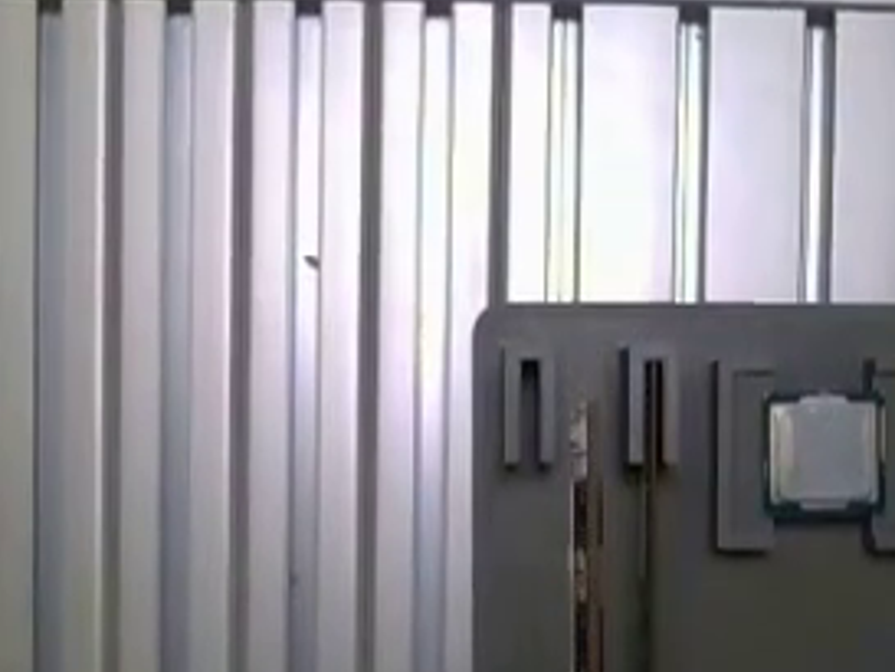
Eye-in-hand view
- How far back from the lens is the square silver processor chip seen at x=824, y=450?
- ~385 millimeters.
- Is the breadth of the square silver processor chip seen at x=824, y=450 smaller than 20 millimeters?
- No.
